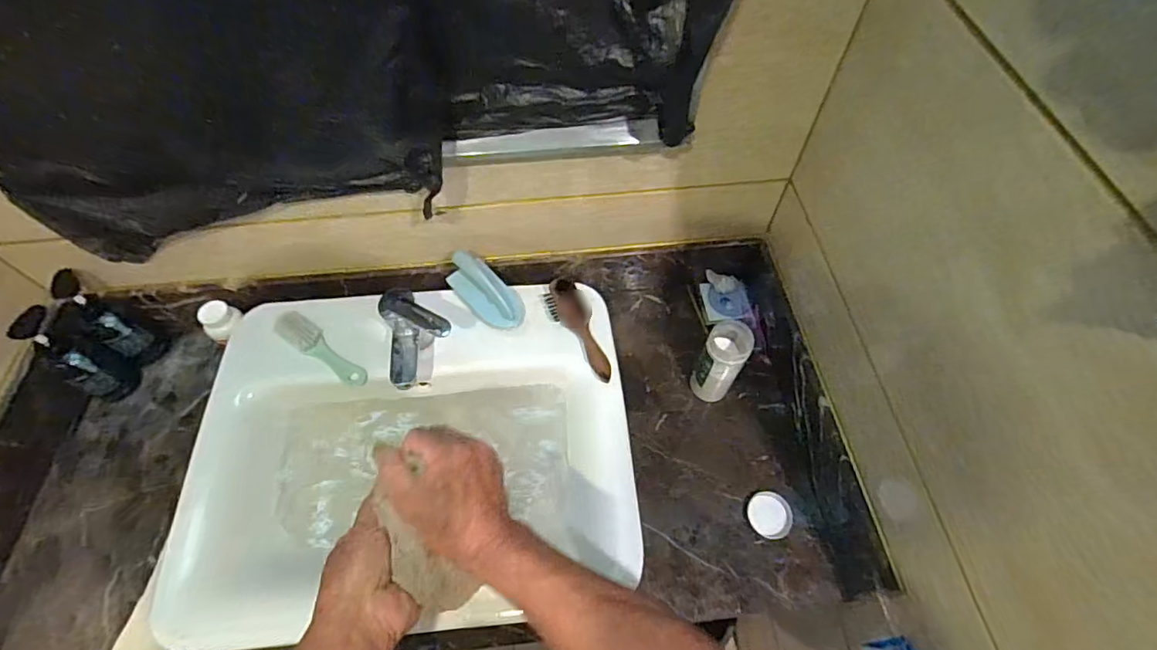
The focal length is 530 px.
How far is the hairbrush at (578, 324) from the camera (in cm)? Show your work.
Edges: (551, 281), (611, 378)
True size parallel to the image plane ≈ 16.0 cm
Apparent size = √((611 - 551)² + (378 - 281)²) = 114 px
Distance = focal length × true size / apparent size = 530 × 16.0 / 114 = 74.4 cm
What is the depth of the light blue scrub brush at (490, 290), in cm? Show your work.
Edges: (451, 257), (521, 324)
True size parallel to the image plane ≈ 13.8 cm
Apparent size = √((521 - 451)² + (324 - 257)²) = 97 px
Distance = focal length × true size / apparent size = 530 × 13.8 / 97 = 75.4 cm
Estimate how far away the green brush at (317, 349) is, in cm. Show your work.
Edges: (278, 316), (366, 382)
True size parallel to the image plane ≈ 15.4 cm
Apparent size = √((366 - 278)² + (382 - 316)²) = 110 px
Distance = focal length × true size / apparent size = 530 × 15.4 / 110 = 74.2 cm
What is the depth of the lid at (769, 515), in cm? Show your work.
Edges: (769, 490), (769, 540)
True size parallel to the image plane ≈ 6.8 cm
Apparent size = 540 - 490 = 50 px
Distance = focal length × true size / apparent size = 530 × 6.8 / 50 = 72.1 cm
